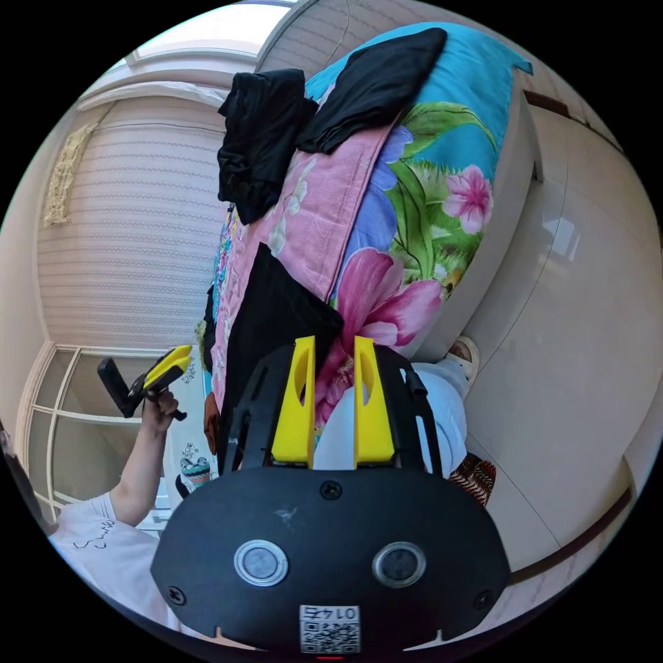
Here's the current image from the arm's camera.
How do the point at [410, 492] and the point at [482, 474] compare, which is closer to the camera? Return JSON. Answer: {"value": "point at [410, 492]"}
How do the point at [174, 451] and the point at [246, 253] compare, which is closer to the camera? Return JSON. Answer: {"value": "point at [246, 253]"}
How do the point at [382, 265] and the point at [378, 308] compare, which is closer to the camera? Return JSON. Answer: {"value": "point at [382, 265]"}
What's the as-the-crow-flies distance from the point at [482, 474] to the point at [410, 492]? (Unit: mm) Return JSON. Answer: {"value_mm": 635}
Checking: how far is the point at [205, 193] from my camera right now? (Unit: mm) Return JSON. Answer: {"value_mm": 1199}
